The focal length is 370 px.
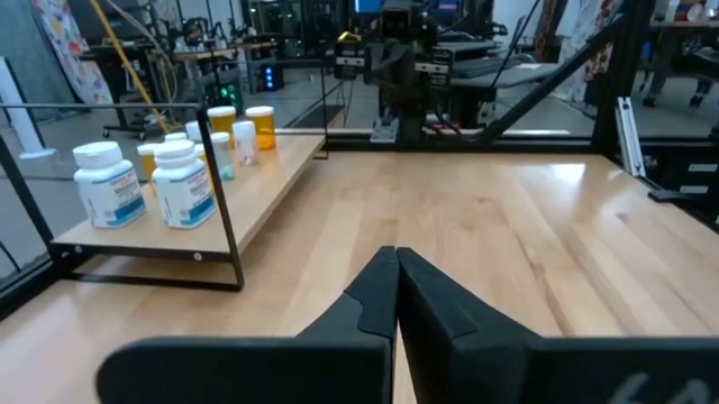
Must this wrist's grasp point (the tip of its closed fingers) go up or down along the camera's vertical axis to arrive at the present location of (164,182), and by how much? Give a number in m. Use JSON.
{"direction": "up", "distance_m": 0.043}

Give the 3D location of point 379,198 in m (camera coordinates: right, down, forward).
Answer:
(0.024, -0.013, 0.538)

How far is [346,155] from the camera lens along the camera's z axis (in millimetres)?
722

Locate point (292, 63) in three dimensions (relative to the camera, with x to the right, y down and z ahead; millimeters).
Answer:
(-873, -1788, 4529)

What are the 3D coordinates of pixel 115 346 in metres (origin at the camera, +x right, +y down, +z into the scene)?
(-0.202, 0.114, 0.294)

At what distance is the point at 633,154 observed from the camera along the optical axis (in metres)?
0.600

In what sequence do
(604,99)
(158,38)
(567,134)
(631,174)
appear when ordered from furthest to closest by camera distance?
(158,38) → (567,134) → (604,99) → (631,174)

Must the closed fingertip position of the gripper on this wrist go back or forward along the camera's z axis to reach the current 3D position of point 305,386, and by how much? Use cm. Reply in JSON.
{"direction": "back", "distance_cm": 7.3}

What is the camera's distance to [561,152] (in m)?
0.693

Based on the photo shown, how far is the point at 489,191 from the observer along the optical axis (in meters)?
0.546

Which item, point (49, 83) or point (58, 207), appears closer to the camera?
point (58, 207)

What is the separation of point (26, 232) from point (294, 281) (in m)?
2.703

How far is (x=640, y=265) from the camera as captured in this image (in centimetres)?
37.0

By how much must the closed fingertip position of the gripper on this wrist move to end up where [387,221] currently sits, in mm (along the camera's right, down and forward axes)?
(21, 0, 363)

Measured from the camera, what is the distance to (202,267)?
15.40 inches

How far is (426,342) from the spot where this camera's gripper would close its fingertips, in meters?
0.037

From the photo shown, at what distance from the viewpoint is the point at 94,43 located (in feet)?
13.099

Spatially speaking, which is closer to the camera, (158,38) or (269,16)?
(158,38)

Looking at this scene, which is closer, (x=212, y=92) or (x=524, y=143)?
(x=524, y=143)

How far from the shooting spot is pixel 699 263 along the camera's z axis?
371 mm

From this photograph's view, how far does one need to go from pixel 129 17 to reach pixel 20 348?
483.2 centimetres

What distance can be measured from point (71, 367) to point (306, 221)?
272 millimetres

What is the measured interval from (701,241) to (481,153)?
0.364 meters

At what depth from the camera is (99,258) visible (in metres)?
0.410

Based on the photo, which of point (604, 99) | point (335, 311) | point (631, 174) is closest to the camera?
point (335, 311)

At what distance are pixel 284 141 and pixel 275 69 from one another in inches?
170.37

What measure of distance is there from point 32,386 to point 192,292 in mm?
127
